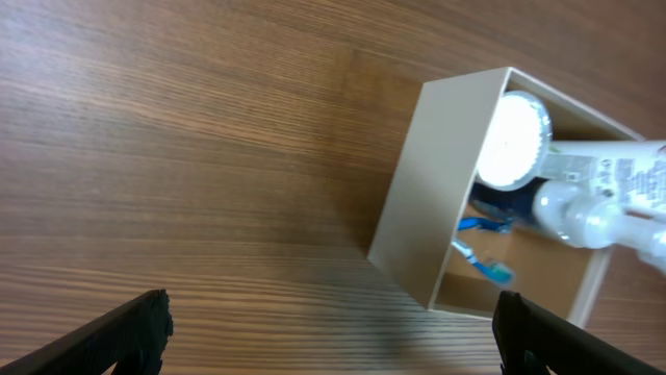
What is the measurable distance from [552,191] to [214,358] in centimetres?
32.8

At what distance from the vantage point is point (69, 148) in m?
0.244

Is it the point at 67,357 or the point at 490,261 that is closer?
the point at 67,357

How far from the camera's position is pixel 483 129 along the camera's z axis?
0.239 m

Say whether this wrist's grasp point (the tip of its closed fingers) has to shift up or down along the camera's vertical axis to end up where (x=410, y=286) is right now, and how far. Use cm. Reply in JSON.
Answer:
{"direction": "down", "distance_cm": 4.5}

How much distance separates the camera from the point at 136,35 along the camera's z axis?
24.4 cm

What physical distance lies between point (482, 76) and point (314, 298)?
0.245 meters

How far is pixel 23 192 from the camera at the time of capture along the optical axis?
23.9cm

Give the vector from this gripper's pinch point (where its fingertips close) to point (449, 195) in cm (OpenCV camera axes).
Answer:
(8.8, -2.9, 16.1)

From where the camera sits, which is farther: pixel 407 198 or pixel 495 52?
pixel 495 52

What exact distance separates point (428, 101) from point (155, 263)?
0.906ft

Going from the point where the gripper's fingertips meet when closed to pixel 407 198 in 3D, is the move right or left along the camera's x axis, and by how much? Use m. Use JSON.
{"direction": "right", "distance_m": 0.067}

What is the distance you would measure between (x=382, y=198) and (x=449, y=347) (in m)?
0.213

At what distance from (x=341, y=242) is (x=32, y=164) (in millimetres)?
250

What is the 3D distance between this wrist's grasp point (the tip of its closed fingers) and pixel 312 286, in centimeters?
24.1

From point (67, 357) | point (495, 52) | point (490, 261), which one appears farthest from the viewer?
point (490, 261)

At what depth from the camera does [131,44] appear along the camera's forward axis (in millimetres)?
244

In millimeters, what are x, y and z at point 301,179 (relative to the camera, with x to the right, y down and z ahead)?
(-29, -8, 305)

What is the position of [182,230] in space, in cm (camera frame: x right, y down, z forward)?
(-12.5, 3.5, 27.9)

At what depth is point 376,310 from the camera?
1.174 feet

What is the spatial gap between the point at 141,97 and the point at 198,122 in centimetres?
4.3

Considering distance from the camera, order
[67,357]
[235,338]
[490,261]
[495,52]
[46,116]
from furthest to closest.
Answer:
1. [490,261]
2. [495,52]
3. [235,338]
4. [46,116]
5. [67,357]

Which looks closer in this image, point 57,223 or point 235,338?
point 57,223

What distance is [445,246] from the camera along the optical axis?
0.804ft

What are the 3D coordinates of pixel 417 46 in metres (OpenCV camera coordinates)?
(0.079, -0.134, 0.318)

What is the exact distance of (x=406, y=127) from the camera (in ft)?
1.081

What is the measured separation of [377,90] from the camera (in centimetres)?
31.3
